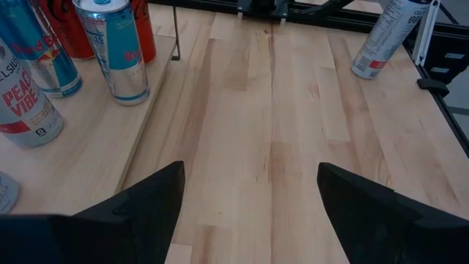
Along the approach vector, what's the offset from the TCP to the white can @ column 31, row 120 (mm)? The forward offset of the white can @ column 31, row 120 from the gripper's fingertips along the approach axis is 146 mm.
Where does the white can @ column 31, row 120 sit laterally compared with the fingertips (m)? The left-right offset of the white can @ column 31, row 120 with respect to the end effector is 0.232 m left.
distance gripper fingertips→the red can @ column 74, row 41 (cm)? The Euclidean distance from the gripper fingertips to the red can @ column 74, row 41 is 37.6 cm.
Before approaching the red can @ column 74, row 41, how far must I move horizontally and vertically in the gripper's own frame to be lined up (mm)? The in-plane displacement from the gripper axis to the red can @ column 74, row 41 amounts to 249 mm left and 66 mm up.
